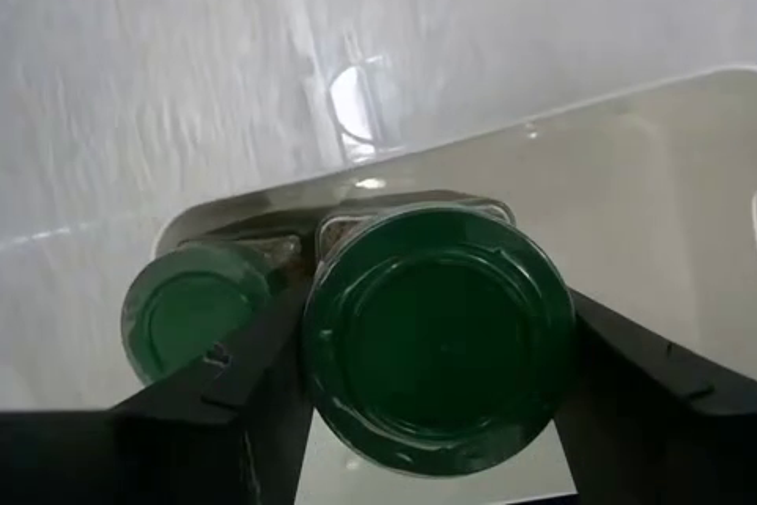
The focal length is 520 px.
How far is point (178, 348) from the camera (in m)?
0.12
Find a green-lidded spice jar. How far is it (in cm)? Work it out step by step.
Pixel: (436, 331)
Opposite edges: (439, 202), (439, 475)
Span in the image = 475 - 202 = 273 px
Actual span ~ 4.4 cm
Distance from the camera = focal length * actual span / span in the image = 520 * 4.4 / 273 = 8.4 cm
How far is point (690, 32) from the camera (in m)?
0.21
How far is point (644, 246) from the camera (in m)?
0.22
